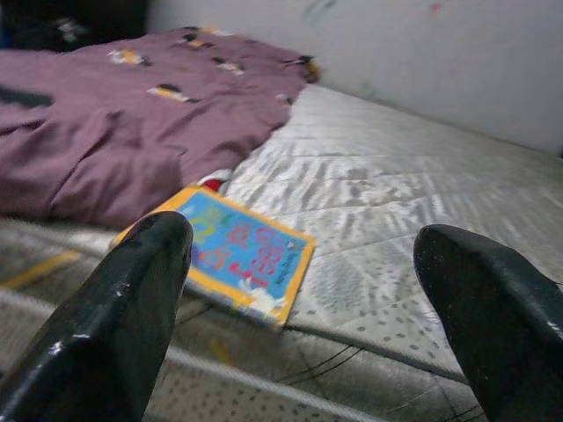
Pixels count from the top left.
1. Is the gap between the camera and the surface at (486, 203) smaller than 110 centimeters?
yes
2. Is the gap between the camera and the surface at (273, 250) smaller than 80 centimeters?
yes
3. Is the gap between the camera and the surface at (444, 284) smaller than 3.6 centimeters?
no
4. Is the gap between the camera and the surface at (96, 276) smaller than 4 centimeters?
no
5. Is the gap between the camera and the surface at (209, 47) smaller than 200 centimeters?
yes
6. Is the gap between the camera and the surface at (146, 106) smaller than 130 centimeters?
yes
